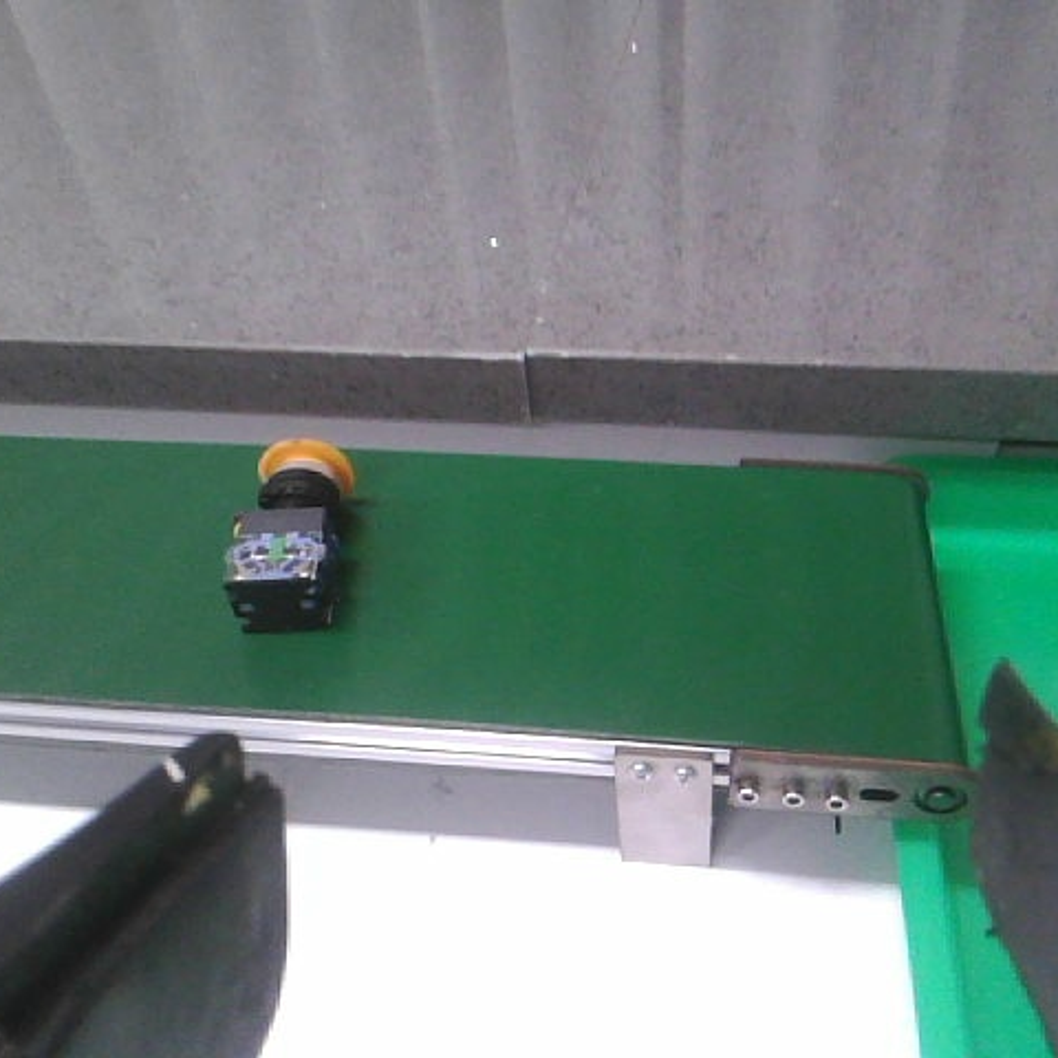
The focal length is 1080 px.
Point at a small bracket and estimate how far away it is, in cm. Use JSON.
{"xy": [660, 787], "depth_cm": 37.5}
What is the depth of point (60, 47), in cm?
87.8
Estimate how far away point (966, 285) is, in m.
0.544
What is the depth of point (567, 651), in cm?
39.7
